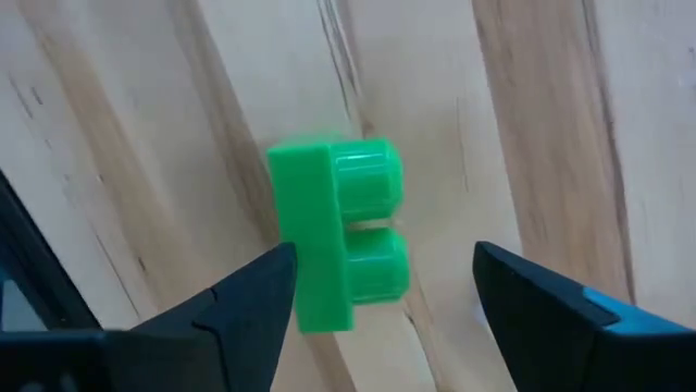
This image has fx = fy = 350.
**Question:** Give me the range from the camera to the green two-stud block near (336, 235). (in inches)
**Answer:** 4.2 inches

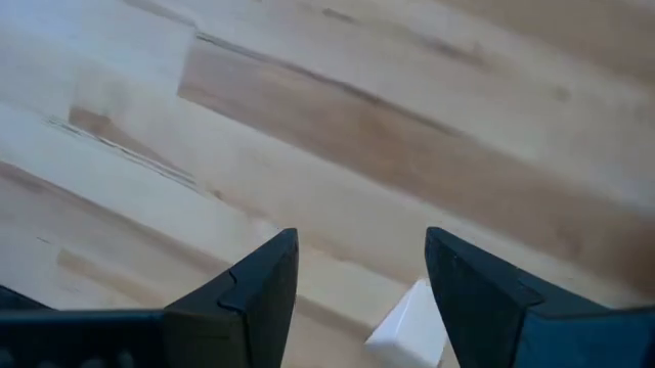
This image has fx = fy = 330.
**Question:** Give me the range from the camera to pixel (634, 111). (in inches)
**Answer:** 6.5 inches

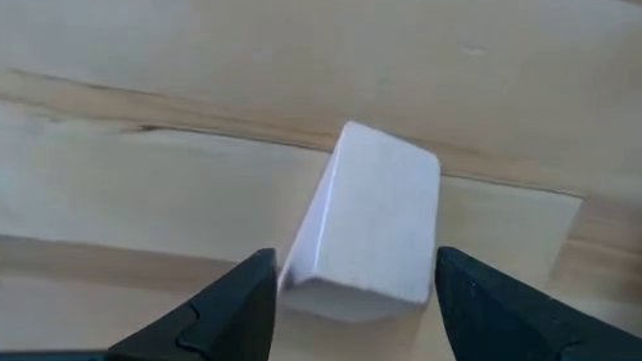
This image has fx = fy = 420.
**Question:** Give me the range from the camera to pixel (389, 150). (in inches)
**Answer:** 4.1 inches

